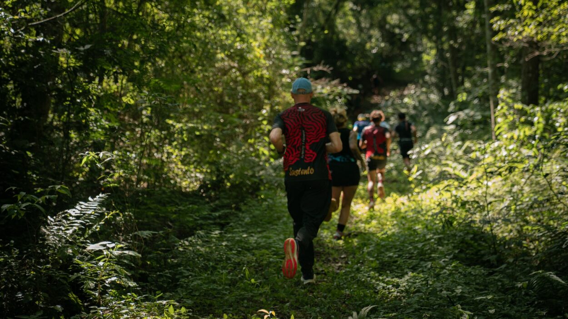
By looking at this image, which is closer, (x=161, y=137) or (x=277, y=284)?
(x=277, y=284)

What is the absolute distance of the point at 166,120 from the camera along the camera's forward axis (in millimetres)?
7043

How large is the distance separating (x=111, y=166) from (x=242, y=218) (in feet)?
9.23

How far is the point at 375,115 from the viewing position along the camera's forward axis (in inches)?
405

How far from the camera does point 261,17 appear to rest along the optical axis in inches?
489

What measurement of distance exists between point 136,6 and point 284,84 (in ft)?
19.4

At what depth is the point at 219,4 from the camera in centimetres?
989

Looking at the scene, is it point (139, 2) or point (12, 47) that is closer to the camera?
point (12, 47)

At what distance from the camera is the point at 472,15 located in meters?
19.7

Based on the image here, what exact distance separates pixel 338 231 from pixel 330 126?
116 inches

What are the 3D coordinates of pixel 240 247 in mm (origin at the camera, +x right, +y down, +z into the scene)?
(-670, 1355, 6938)

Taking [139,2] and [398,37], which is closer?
[139,2]

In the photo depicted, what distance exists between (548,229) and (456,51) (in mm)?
20485

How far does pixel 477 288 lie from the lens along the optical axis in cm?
501

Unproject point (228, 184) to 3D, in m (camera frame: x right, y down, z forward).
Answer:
(-1.21, 0.55, 9.91)

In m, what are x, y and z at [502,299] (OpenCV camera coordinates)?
(2.20, 1.41, 4.57)

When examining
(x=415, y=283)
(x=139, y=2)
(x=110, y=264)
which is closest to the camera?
(x=110, y=264)

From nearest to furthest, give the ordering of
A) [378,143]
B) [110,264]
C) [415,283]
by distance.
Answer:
1. [110,264]
2. [415,283]
3. [378,143]

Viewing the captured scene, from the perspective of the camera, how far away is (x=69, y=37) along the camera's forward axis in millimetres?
6910

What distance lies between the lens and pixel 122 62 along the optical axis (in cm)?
575

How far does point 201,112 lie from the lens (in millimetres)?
9789

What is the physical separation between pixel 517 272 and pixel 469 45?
65.0 feet

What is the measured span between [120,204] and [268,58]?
7376 millimetres
